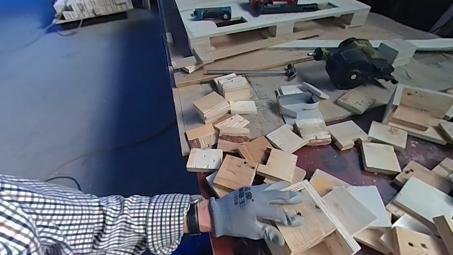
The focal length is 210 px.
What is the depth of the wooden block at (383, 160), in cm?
56.2
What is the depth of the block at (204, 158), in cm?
58.9
